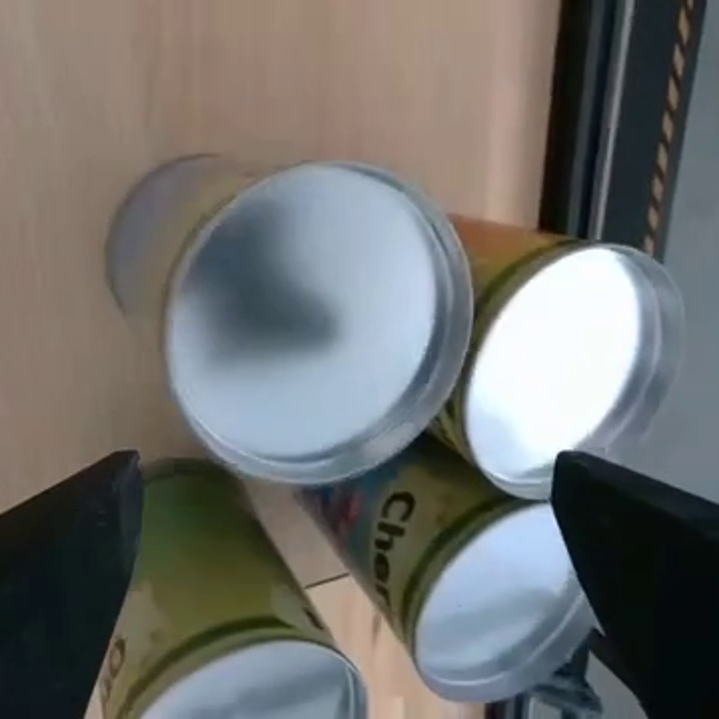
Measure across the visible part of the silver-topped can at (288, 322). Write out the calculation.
True span ≈ 7.3 cm
Edges: (281, 479), (296, 166)
Apparent span = √((296 - 281)² + (479 - 166)²) = 313 px
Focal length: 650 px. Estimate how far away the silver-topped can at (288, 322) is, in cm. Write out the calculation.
Depth = focal length · true span / apparent span = 650 · 7.3 / 313 = 15.2 cm
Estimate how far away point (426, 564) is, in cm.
19.6
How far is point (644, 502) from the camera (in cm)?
8.4
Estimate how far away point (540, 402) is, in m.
0.180
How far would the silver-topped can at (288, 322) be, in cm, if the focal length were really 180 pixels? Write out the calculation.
Depth = focal length · true span / apparent span = 180 · 7.3 / 313 = 4.2 cm
